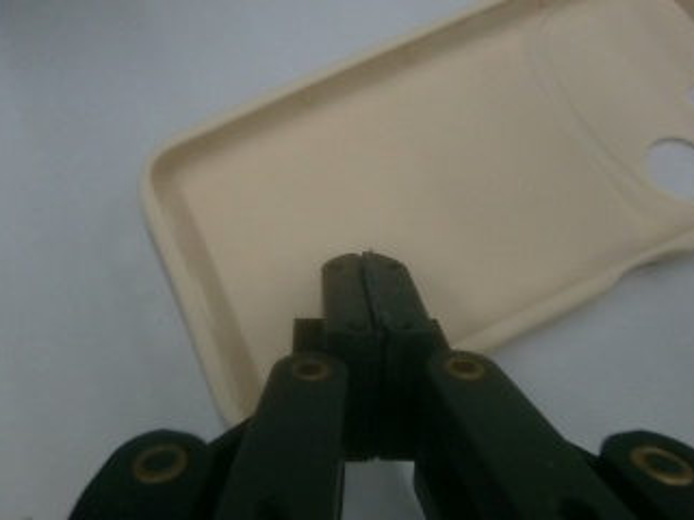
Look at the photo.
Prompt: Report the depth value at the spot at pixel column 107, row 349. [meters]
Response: Around 0.114m.

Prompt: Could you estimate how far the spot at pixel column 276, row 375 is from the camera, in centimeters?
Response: Approximately 6.6cm.

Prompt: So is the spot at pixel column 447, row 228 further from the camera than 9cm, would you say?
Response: Yes

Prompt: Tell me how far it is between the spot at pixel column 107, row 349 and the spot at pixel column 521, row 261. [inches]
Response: Somewhere around 4.2in.

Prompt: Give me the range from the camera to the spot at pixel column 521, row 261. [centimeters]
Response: Depth: 12.1cm.

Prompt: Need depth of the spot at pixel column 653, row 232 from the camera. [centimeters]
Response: 12.3cm or so.

